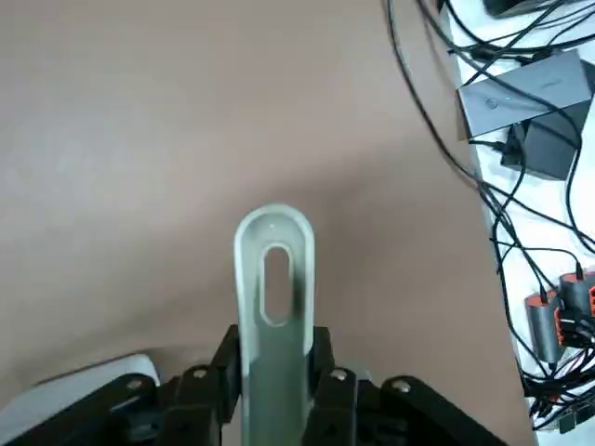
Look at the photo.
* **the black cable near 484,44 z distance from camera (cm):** 44.9
